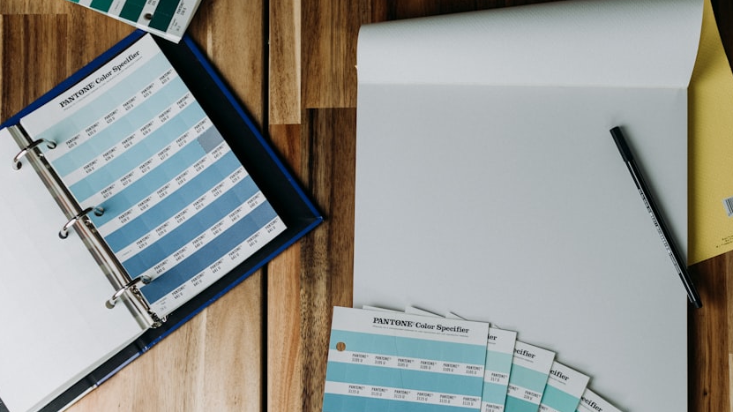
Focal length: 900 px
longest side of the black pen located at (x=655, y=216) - 0.16 meters.
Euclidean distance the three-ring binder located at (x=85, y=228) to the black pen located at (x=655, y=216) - 0.45 meters.
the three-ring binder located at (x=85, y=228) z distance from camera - 0.71 meters.
